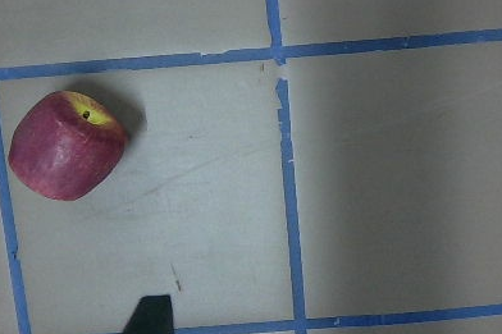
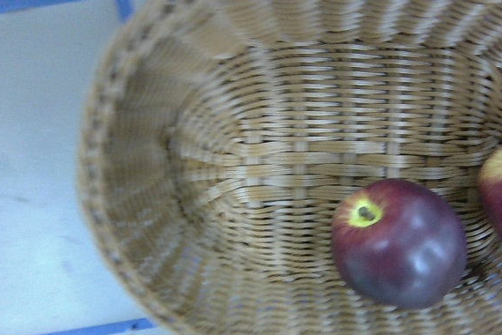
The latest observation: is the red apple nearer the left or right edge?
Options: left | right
right

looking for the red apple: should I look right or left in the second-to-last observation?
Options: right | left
left

